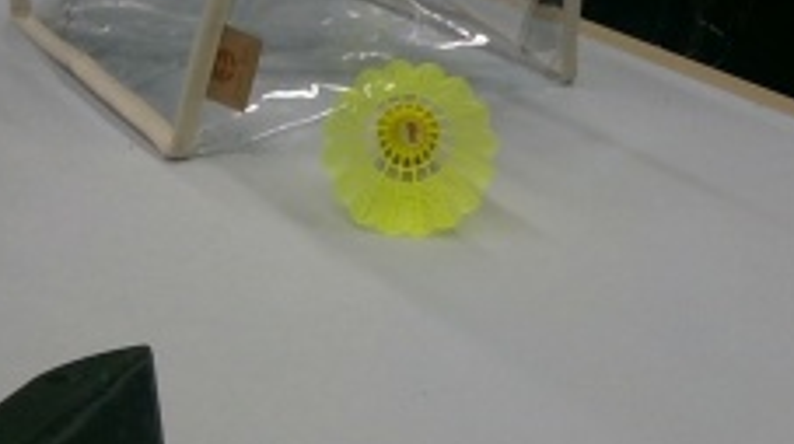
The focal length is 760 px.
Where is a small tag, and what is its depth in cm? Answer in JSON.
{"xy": [239, 50], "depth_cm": 31.3}
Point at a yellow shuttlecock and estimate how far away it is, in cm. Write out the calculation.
Location: (410, 134)
Edge pixels: (328, 139), (491, 157)
Span in pixels = √((491 - 328)² + (157 - 139)²) = 164 px
Real span ≈ 6.3 cm
Distance from the camera = focal length × real span / span in pixels = 760 × 6.3 / 164 = 29.2 cm
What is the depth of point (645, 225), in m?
0.327
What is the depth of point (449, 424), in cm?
22.0
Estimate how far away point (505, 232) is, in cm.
30.9
